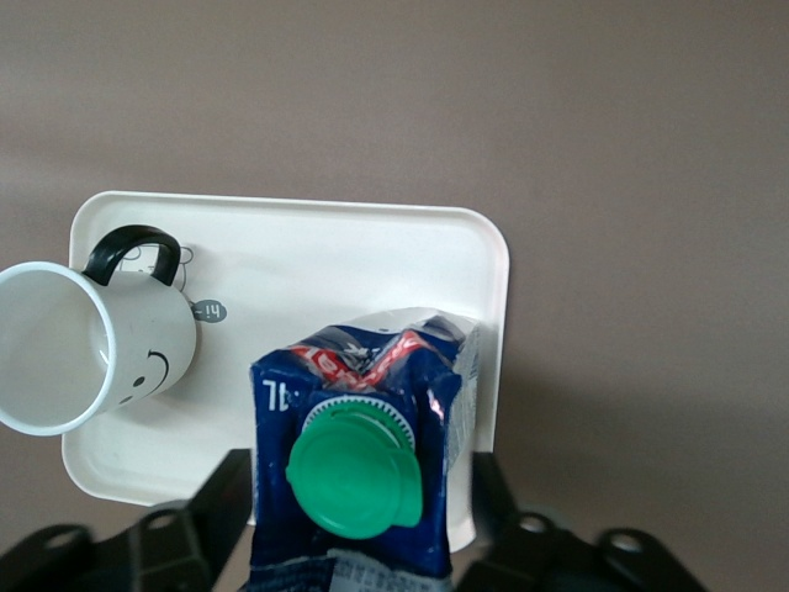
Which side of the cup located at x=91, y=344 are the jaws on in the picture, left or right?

Right.

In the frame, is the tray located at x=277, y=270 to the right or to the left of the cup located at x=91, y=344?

Right.

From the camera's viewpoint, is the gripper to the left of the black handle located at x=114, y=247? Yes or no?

No.

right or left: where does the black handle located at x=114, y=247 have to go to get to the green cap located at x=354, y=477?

Right.

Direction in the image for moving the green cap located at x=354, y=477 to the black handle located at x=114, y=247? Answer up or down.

Up.

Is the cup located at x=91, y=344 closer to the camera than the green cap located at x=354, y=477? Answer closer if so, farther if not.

Farther.

